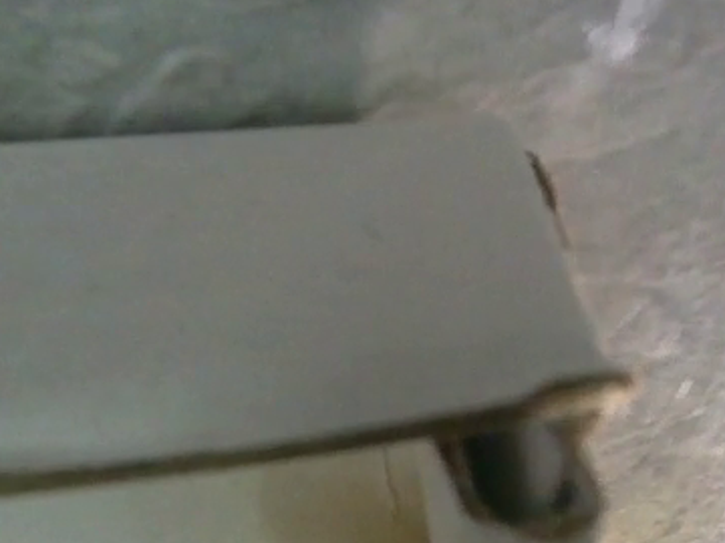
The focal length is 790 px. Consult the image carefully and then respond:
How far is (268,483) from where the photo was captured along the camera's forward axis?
0.071 m

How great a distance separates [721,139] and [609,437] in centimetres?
3.3

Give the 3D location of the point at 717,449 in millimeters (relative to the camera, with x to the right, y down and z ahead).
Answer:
(37, 19, 78)

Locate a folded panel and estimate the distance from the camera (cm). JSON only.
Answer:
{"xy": [190, 308], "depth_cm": 4.3}

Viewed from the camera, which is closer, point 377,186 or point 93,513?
point 377,186

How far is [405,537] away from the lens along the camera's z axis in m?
0.080

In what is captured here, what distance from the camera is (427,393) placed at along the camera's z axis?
0.133 ft

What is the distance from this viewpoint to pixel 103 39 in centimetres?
4.7

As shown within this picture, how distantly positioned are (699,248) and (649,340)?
0.010 meters

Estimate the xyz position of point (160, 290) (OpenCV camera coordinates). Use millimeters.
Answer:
(-11, 1, 44)

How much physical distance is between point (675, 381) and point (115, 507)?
52 millimetres

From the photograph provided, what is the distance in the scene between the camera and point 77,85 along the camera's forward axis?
4.8 centimetres

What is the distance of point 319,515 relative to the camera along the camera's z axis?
75 millimetres

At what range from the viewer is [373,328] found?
42 millimetres

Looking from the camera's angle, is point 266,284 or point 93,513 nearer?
point 266,284

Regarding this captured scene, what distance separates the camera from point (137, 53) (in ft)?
0.155

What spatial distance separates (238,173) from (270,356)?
0.012 meters
